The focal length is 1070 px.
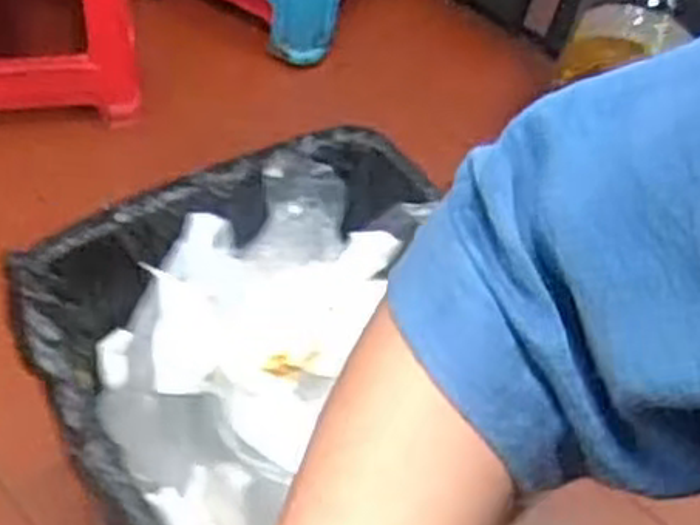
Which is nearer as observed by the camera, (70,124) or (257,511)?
(257,511)

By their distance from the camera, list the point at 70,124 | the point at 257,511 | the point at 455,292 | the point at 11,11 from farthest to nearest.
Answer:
1. the point at 70,124
2. the point at 11,11
3. the point at 257,511
4. the point at 455,292

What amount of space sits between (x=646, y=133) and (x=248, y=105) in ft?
4.94

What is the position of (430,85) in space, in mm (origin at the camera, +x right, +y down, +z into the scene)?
(137, -302, 1816)

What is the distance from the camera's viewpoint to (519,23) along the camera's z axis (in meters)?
1.83

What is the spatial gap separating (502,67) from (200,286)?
1.10 metres

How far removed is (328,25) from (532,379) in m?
1.52

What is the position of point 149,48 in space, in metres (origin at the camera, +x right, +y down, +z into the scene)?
(-0.314, -0.334, 1.644)

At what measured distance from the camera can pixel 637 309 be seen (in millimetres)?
305

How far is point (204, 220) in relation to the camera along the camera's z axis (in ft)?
2.84

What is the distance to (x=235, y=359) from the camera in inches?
32.98

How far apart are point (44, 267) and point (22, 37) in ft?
2.42

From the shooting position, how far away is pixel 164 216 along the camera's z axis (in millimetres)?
945

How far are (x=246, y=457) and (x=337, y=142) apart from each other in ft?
1.09

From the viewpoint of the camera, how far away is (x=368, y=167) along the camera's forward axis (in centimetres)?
101.5

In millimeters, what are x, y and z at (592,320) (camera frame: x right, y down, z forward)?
(71, 17, 318)

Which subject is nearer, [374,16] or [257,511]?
[257,511]

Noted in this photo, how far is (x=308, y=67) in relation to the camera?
5.928ft

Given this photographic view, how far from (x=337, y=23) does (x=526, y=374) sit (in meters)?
1.53

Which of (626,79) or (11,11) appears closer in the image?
(626,79)

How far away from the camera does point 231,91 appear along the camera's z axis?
175.3cm

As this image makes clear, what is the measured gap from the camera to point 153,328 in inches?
32.80

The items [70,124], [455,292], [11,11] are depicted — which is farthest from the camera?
[70,124]
